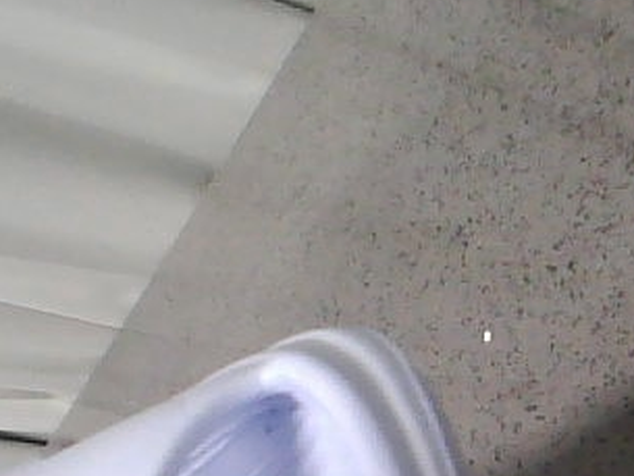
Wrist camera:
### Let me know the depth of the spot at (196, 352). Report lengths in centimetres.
69.0 centimeters

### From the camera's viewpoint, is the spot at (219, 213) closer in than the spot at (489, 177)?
no

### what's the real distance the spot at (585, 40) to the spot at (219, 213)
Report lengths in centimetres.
39.3 centimeters

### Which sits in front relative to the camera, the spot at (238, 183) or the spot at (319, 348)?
the spot at (319, 348)

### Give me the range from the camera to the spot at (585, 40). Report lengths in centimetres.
36.7 centimeters

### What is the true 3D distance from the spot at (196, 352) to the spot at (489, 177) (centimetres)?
33.7 centimeters

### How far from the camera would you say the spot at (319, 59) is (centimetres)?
61.3 centimeters

